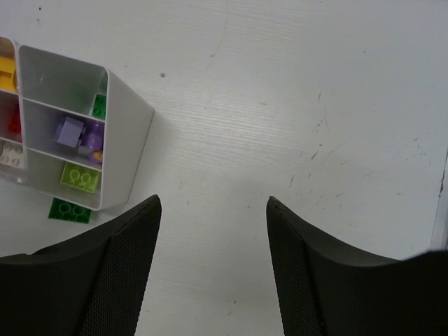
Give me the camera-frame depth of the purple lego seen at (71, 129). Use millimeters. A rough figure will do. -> 317 mm
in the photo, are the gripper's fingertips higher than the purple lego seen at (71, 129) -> no
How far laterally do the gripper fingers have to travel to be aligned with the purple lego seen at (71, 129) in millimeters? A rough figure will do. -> left by 173 mm
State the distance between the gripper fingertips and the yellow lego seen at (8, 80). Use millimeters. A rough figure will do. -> 303 mm
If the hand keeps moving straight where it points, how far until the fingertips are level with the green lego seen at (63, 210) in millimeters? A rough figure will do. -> 97 mm
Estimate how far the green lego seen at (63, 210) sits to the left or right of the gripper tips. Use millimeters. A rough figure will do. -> left by 199 mm
